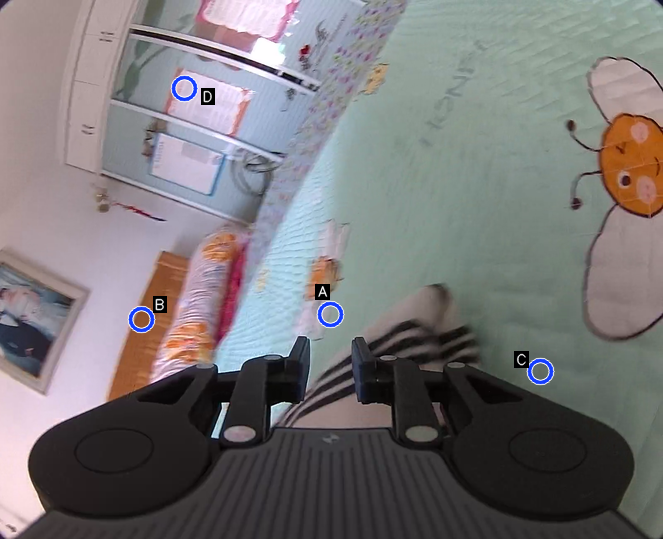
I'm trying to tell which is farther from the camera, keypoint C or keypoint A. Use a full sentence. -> In this photo, of keypoint C and keypoint A, the more distant one is keypoint A.
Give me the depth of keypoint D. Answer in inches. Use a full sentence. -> Seen from the camera, keypoint D lies at a depth of 72.3 inches.
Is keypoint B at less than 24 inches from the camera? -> No
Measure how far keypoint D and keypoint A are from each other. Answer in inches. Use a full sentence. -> Keypoint A lies at a distance from keypoint D of about 93.4 inches.
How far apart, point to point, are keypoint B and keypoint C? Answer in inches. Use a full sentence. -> A straight line from keypoint B to keypoint C would be 64.1 inches long.
